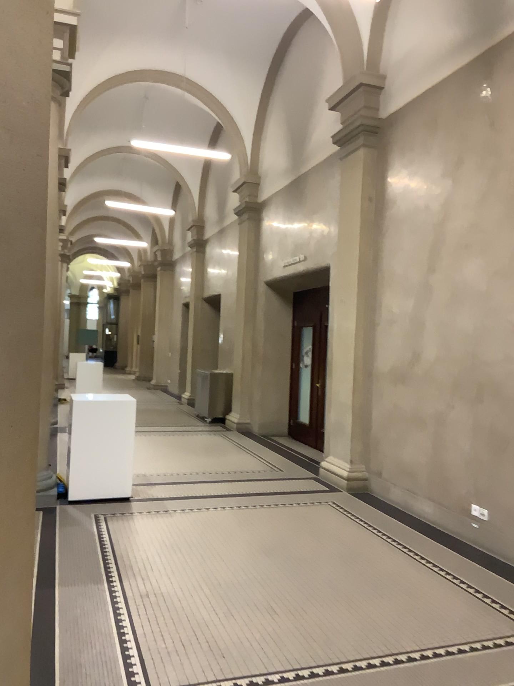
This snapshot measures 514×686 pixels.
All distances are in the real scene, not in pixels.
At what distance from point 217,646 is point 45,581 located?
133 cm

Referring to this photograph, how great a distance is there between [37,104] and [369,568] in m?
3.77

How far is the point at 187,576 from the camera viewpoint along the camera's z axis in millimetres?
3891

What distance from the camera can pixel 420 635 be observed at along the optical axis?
323 cm

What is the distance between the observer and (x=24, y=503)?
1.51 metres

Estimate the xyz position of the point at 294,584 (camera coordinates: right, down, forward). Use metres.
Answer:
(0.26, 1.67, 3.85)

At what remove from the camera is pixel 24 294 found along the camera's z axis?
1.56m

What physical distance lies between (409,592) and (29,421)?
3129mm

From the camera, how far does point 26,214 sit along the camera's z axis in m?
1.56

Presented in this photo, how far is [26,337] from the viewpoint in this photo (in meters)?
1.56

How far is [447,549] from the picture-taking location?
473cm

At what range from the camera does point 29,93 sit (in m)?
1.58

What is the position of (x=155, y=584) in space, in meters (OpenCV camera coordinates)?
(-0.65, 1.62, 3.73)

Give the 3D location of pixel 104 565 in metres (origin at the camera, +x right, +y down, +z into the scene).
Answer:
(-1.05, 1.60, 3.99)

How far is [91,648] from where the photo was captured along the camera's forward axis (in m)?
2.95
